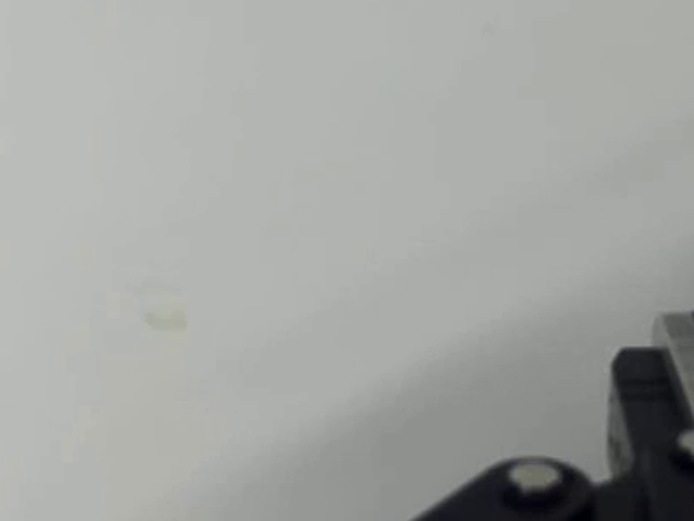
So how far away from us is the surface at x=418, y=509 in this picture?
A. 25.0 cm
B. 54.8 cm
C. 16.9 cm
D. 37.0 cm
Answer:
D.
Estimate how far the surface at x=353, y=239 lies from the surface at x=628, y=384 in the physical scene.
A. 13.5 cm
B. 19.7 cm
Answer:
B.
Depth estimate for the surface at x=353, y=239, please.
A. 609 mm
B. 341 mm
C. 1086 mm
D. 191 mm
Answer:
B.
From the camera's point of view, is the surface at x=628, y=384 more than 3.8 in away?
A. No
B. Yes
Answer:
B.
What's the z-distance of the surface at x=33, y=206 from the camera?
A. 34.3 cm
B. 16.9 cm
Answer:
A.
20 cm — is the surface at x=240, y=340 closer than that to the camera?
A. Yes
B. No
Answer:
B.
